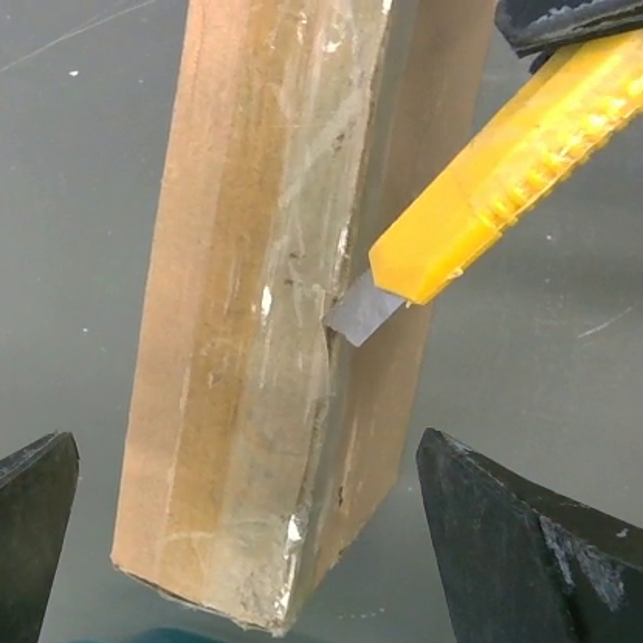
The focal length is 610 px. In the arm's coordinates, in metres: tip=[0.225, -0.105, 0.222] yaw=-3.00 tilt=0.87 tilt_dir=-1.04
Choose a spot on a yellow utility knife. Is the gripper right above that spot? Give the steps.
Yellow utility knife: pixel (595, 84)
Going straight down, the gripper lands at: (281, 433)
Offset right in the image ≈ 0.072 m
Offset up in the image ≈ 0.075 m
Image right, in the arm's axes = (cos(yaw), sin(yaw)) = (cos(-3.00), sin(-3.00)) = (-0.990, -0.141)
Image up, in the arm's axes = (-sin(yaw), cos(yaw)) = (0.141, -0.990)
Move = offset right × image right + offset up × image up = 0.072 × (-0.990, -0.141) + 0.075 × (0.141, -0.990) = (-0.061, -0.084) m
New position = tip + move = (0.225, -0.105) + (-0.061, -0.084) = (0.164, -0.189) m
Distance to move = √((-0.061)² + (-0.084)²) = 0.104 m
Lined up (within 0.02 m)? 0.104 ≥ 0.02, so no
